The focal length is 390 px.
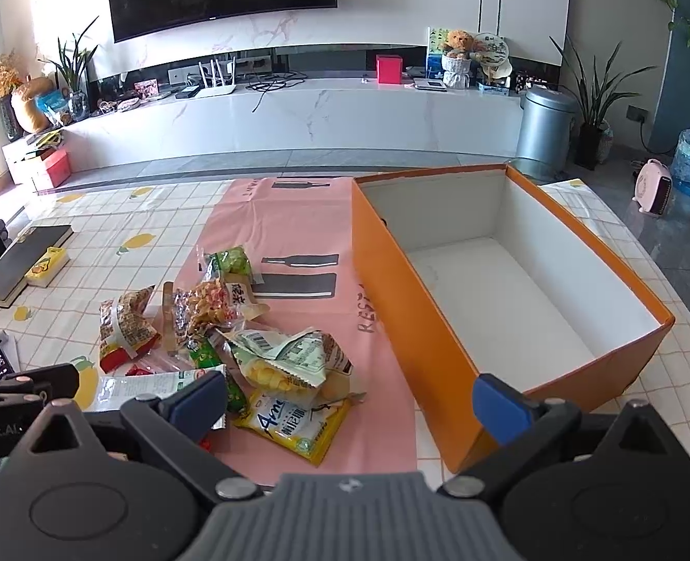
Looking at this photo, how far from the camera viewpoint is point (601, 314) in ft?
1.106

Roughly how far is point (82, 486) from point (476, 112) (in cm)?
189.9

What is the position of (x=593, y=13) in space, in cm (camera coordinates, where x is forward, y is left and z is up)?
(136.4, -130.7, 142.3)

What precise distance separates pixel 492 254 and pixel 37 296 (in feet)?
2.187

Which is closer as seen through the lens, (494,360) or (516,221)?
(494,360)

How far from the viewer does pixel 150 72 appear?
1772 mm

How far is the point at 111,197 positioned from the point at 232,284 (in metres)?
0.464

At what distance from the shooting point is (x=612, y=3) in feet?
4.257

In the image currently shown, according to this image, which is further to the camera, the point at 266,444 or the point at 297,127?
the point at 297,127

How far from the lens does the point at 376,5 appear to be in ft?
4.972

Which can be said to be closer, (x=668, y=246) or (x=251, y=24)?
(x=668, y=246)

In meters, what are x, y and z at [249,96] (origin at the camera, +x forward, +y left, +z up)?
(1.622, 0.446, 0.853)

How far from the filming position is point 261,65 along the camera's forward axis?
5.769 feet

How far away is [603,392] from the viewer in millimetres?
278

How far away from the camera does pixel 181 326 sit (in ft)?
1.219

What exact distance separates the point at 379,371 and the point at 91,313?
371 millimetres

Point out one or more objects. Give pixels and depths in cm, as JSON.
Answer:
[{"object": "yellow Ame packet", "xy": [295, 422], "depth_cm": 30.7}, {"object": "orange box", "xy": [425, 324], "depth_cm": 28.3}]

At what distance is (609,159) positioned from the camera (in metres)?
1.840
